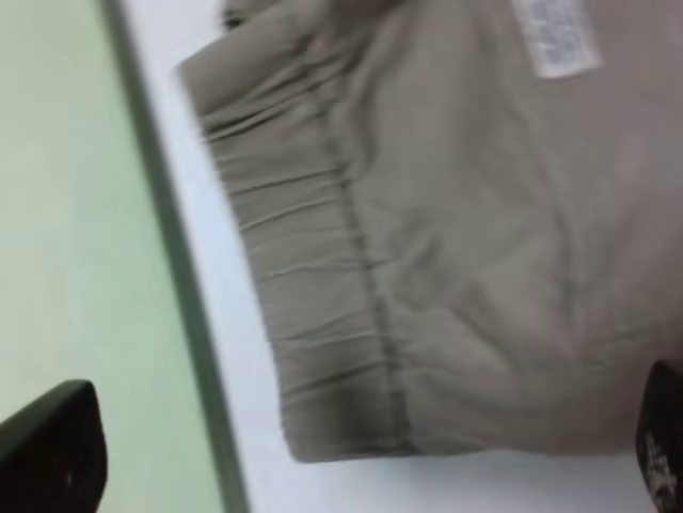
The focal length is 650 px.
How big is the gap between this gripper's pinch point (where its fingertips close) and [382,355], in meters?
0.10

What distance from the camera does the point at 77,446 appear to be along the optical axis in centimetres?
9.4

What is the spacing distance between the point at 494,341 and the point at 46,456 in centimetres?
16.8

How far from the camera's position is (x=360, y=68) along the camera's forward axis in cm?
22.3

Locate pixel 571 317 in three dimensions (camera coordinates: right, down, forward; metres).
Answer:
(0.080, 0.020, 0.231)

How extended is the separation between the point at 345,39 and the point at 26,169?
0.414 feet

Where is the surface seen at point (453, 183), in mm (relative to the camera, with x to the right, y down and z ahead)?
(37, -27, 225)

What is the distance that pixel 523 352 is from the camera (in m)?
0.23

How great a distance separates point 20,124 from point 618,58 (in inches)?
8.63

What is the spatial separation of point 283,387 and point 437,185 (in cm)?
8.8

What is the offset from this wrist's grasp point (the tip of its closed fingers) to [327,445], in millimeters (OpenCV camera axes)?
(-10, 33, 98)

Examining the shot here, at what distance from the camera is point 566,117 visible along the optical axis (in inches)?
9.07

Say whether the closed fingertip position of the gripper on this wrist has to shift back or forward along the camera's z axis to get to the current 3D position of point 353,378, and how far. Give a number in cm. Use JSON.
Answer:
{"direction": "forward", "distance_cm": 9.6}

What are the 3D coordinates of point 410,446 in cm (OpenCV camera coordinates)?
(2.2, 6.3, 22.1)

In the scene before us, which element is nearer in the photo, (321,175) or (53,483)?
(53,483)

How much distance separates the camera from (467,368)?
227mm

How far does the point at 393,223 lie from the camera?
22.2 centimetres

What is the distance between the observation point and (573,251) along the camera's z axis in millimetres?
229

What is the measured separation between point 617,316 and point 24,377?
216mm

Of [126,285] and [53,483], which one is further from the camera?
[126,285]

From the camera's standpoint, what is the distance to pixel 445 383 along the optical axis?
0.744ft

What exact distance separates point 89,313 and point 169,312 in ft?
0.10

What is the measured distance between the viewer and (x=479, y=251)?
22.7 centimetres

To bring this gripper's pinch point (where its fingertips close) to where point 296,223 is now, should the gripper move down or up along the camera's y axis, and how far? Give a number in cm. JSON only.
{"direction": "up", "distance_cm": 4.2}
